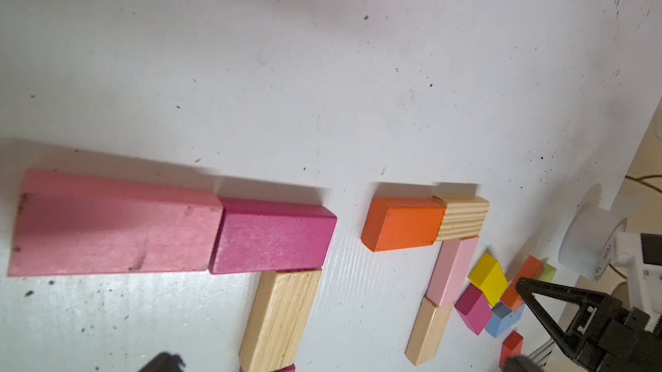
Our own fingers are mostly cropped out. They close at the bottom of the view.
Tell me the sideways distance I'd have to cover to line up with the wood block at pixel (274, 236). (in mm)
left by 32 mm

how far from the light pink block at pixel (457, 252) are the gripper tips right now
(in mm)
196 mm

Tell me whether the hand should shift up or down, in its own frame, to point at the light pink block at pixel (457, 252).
down

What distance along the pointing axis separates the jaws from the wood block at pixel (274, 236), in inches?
2.6 in

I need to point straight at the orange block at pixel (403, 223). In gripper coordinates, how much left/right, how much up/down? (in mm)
right by 38 mm, down by 29 mm

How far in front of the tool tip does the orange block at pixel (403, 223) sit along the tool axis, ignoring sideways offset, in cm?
11.6 cm

